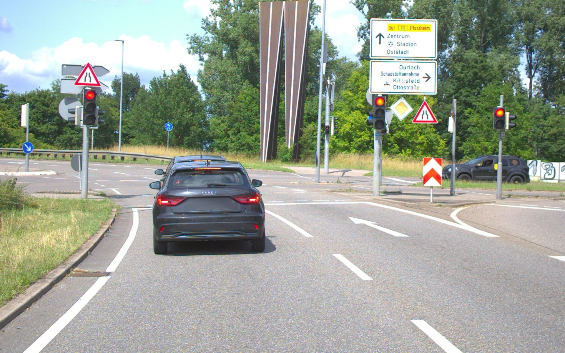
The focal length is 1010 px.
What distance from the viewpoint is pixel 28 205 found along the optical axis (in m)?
21.8

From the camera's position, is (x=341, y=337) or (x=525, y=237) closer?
(x=341, y=337)

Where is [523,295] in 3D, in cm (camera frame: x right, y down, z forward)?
(268, 135, 1113)

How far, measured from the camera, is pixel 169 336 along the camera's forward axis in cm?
847

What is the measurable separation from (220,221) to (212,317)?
17.8ft

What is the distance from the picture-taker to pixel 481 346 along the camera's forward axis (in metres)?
8.13

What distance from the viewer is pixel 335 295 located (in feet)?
36.2

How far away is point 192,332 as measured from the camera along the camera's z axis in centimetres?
885

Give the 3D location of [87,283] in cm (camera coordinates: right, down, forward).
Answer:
(-231, 131, 1210)

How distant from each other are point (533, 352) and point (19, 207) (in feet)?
50.1

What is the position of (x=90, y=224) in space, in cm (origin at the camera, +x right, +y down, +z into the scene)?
(-357, 96, 1894)

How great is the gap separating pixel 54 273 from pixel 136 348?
454cm

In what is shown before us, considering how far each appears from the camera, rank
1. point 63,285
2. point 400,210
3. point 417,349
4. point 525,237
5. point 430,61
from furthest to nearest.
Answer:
1. point 430,61
2. point 400,210
3. point 525,237
4. point 63,285
5. point 417,349

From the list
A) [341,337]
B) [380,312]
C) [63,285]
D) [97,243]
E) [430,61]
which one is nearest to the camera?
[341,337]

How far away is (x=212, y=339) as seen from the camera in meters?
8.44

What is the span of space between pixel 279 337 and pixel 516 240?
10417 mm

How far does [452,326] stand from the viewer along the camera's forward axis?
9.17 meters

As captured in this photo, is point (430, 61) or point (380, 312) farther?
point (430, 61)

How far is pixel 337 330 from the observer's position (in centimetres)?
892

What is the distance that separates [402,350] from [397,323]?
1351mm

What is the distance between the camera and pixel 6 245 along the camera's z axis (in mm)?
14528

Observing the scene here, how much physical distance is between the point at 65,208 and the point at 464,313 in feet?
53.3

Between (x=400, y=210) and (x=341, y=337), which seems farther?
(x=400, y=210)
